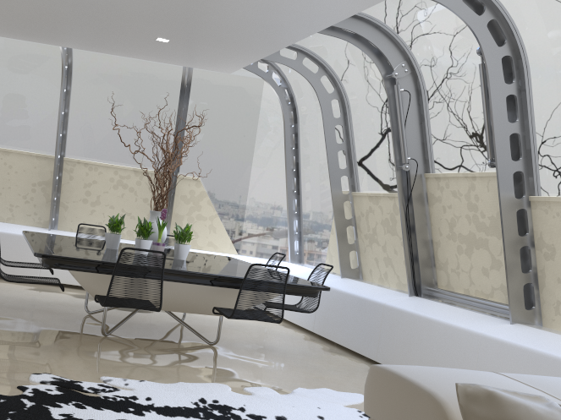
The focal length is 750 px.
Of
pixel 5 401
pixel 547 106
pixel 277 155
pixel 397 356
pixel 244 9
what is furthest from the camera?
pixel 277 155

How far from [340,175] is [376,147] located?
692 millimetres

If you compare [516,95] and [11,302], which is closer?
[516,95]

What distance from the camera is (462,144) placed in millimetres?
6742

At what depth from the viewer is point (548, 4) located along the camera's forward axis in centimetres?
535

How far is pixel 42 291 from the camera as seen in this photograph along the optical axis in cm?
913

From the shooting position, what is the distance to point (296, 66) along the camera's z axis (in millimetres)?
8518

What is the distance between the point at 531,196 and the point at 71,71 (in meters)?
6.30

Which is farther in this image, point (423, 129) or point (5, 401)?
point (423, 129)

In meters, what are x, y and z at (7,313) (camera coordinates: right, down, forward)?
(-2.65, 1.01, 7.17)

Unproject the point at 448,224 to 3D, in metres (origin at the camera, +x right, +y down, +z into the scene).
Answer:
(1.56, 0.13, 7.00)

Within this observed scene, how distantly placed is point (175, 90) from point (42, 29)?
2439 millimetres

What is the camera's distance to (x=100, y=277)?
613 cm

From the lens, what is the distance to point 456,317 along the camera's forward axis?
639 centimetres

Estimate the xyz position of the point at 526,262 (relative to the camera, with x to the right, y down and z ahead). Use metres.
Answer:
(1.97, 0.42, 6.06)

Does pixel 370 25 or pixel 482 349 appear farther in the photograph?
pixel 370 25

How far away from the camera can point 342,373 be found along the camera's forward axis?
262 inches

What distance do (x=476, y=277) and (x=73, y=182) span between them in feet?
19.0

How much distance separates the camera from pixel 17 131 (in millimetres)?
9961

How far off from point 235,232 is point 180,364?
4686mm

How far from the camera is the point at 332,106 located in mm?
9065

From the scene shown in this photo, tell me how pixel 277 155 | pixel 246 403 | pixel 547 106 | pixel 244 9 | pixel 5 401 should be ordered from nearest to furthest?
pixel 5 401, pixel 246 403, pixel 547 106, pixel 244 9, pixel 277 155

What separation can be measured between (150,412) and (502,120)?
342cm
